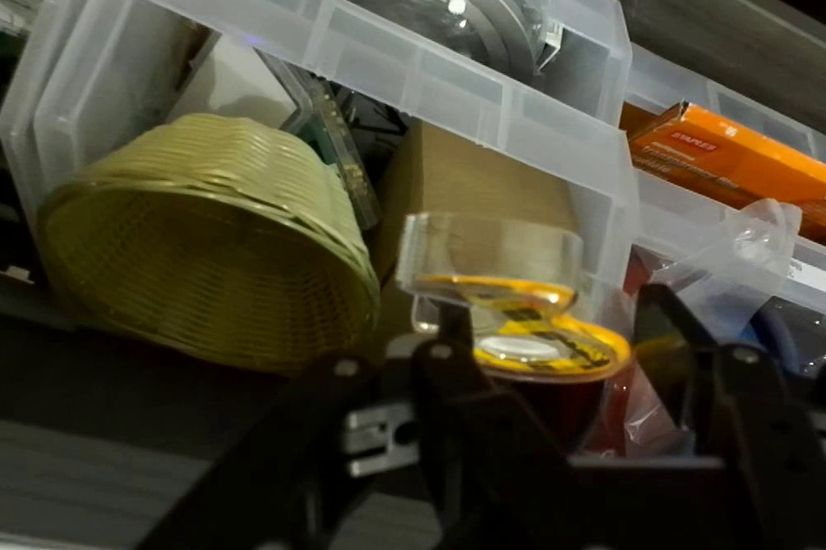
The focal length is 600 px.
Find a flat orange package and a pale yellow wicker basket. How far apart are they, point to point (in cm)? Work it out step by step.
Flat orange package: at (760, 167), depth ~ 44.8 cm
Pale yellow wicker basket: at (209, 239), depth ~ 38.8 cm
Difference across the image ~ 39.0 cm
Depth difference = 44.8 - 38.8 = 6.0 cm
Distance = sqrt(difference across the image**2 + depth difference**2) = sqrt(39.0**2 + 6.0**2) = 39.5 cm
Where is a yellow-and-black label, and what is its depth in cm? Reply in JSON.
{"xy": [546, 348], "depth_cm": 16.4}
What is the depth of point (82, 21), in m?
0.246
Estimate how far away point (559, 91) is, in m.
0.432
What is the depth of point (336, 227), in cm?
25.4
